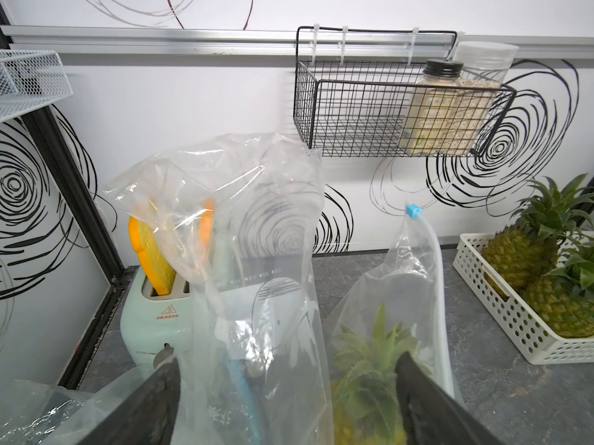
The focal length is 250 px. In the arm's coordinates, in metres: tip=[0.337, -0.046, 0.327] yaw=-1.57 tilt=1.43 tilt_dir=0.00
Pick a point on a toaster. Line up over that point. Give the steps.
Toaster: pixel (149, 315)
Going straight down, the gripper lands: below the image
Error right in the image ≈ -0.157 m
Error up in the image ≈ 0.142 m
Image right, in the arm's axes = (cos(yaw), sin(yaw)) = (cos(-1.57), sin(-1.57)) = (0.001, -1.000)
Image up, in the arm's axes = (-sin(yaw), cos(yaw)) = (1.000, 0.001)
Move = error right · image right + error up · image up = -0.157 · (0.001, -1.000) + 0.142 · (1.000, 0.001) = (0.142, 0.157) m
Target = tip + move = (0.337, -0.046) + (0.142, 0.157) = (0.479, 0.111) m
Length of the move = √(0.142² + 0.157²) = 0.212 m
Lined up to begin with (within 0.02 m)? 0.212 ≥ 0.02, so no
